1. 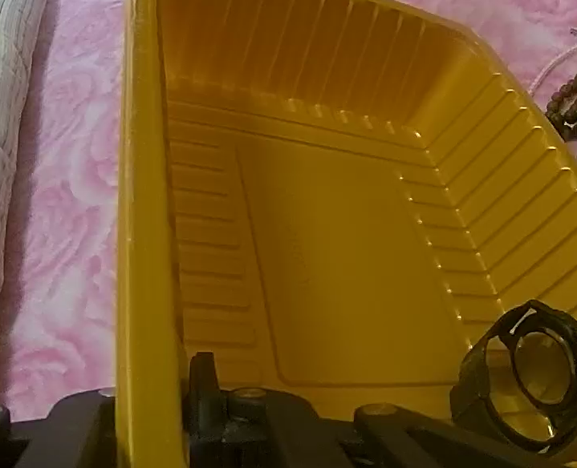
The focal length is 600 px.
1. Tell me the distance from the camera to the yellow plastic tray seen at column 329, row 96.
0.317 m
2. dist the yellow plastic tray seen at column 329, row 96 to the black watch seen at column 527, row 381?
0.179 m
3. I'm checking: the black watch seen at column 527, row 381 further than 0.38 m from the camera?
no
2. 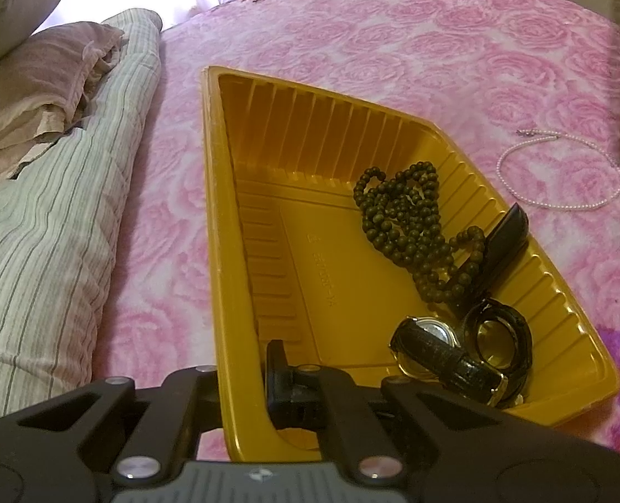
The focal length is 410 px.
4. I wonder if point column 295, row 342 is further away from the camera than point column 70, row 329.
no
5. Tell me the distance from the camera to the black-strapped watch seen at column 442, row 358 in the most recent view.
0.194 m
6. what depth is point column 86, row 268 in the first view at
0.373 m
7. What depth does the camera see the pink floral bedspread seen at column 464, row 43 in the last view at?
0.516 m
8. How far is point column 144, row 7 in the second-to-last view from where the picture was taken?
0.203 m
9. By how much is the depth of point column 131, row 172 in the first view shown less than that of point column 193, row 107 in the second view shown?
0.469 m
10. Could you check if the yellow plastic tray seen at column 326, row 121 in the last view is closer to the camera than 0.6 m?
yes
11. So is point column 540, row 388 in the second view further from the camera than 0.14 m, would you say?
yes
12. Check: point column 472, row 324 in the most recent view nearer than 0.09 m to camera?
no
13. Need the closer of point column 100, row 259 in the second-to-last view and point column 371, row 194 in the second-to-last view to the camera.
point column 371, row 194 in the second-to-last view
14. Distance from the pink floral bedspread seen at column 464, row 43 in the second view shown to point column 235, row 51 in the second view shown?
0.461 m
